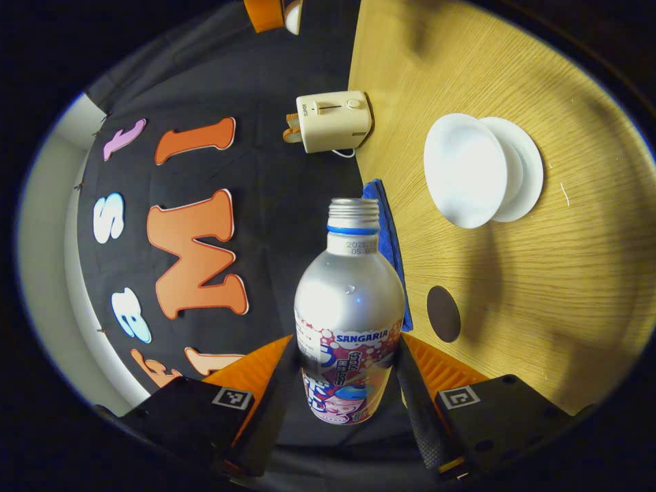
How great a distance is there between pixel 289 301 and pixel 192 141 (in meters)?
0.625

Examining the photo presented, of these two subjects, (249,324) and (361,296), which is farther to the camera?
(249,324)

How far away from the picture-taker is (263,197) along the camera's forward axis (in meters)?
0.556

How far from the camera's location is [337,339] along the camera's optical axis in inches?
3.79

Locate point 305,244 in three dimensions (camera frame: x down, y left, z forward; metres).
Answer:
(-0.005, 0.056, 0.545)

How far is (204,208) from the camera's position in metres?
0.526

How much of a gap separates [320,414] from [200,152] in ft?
2.455

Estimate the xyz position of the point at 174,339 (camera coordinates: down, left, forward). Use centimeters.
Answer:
(32.2, 48.4, 49.7)

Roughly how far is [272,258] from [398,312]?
46.2cm

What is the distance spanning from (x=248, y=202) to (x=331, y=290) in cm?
52.2

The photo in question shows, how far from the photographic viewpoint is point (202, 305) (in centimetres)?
49.8

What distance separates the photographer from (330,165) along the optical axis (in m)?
0.588

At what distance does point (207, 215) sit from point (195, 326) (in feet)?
1.152

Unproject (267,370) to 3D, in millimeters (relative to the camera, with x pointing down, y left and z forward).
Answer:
(73, 33, 94)

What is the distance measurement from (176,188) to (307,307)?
668 mm

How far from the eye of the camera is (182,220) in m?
0.519

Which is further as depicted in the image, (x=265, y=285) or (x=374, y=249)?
(x=265, y=285)

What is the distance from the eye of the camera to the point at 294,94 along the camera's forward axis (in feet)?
1.521

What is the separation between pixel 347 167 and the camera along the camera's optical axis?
1.940ft

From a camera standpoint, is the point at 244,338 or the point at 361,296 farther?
the point at 244,338

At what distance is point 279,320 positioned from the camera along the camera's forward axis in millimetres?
515
